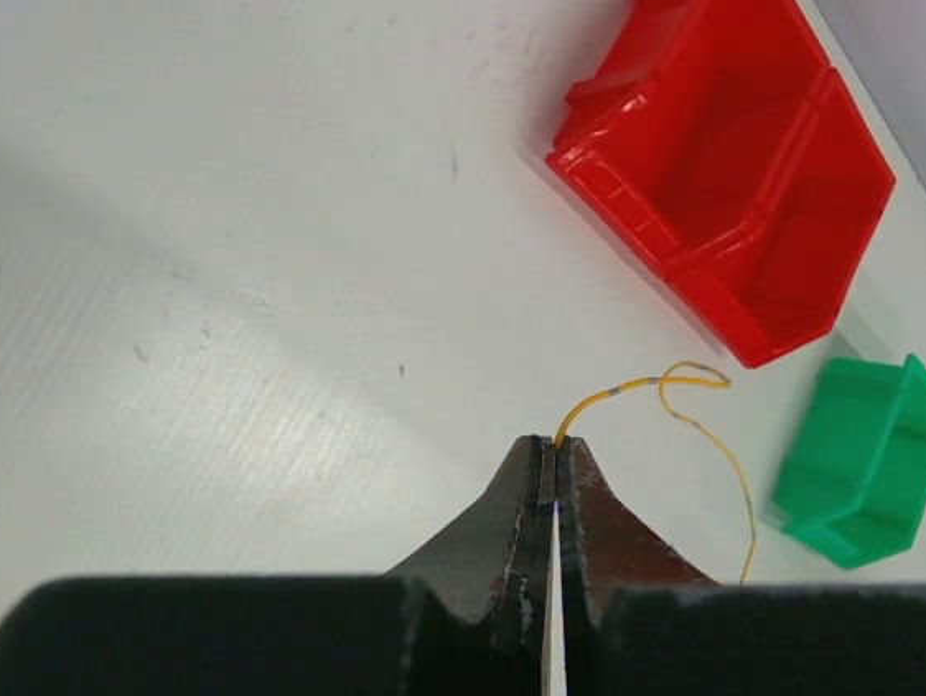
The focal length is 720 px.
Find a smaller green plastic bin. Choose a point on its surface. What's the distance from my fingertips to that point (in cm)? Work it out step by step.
Where the fingertips would meet: at (557, 453), depth ≈ 14.9 cm
Smaller green plastic bin: at (859, 472), depth ≈ 57.8 cm
Ahead = object depth - fingertip depth = 57.8 - 14.9 = 42.9 cm
Right of the fingertips ≈ 24.0 cm
Down from the fingertips ≈ 6.9 cm
Straight-line distance = sqrt(ahead^2 + right^2 + down^2) = sqrt(42.9^2 + 24.0^2 + 6.9^2) = 49.6 cm
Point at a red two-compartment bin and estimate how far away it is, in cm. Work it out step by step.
Location: (717, 154)
Edge pixels: (625, 28), (857, 264)
Size in pixels = sqrt((857 - 625)^2 + (264 - 28)^2) = 331 px
Physical size ≈ 23.7 cm
Distance from the camera = focal length * physical size / size in pixels = 720 * 23.7 / 331 = 51.6 cm
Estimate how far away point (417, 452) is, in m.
0.41
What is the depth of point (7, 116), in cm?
28.3
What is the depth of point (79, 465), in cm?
31.3
